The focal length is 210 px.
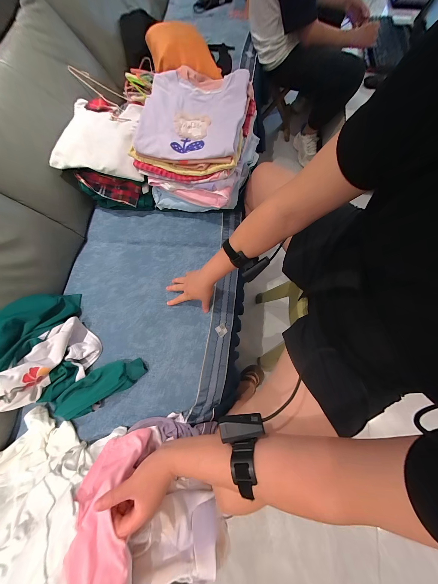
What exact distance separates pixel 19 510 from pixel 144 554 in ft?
0.858

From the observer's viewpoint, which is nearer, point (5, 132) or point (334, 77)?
point (5, 132)

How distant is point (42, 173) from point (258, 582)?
1.668 metres

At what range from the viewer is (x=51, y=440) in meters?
0.539

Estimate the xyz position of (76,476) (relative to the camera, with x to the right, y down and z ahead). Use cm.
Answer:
(-29.9, 38.5, 43.4)

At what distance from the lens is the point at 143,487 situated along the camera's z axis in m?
0.336

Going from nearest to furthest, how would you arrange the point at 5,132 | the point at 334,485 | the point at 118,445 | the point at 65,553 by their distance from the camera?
1. the point at 334,485
2. the point at 65,553
3. the point at 118,445
4. the point at 5,132

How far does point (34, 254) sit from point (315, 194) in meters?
0.739

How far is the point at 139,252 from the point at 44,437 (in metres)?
0.570

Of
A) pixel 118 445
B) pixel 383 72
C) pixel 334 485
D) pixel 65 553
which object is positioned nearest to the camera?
pixel 334 485

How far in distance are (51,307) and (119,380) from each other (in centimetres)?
28.2

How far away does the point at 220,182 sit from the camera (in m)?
0.592

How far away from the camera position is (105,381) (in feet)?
1.796

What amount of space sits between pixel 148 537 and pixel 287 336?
0.472 m

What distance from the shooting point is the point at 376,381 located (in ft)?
1.286

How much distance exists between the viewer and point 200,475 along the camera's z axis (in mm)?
329

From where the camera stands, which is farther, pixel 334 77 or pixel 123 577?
pixel 334 77

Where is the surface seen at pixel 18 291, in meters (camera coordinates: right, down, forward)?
(-0.547, -0.001, 0.567)

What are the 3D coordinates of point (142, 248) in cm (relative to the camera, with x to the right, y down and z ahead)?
(-26.9, -15.3, 72.6)

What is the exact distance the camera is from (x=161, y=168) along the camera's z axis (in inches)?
23.44

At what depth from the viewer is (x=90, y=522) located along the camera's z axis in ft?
1.130

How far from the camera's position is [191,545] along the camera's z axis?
39.9 centimetres
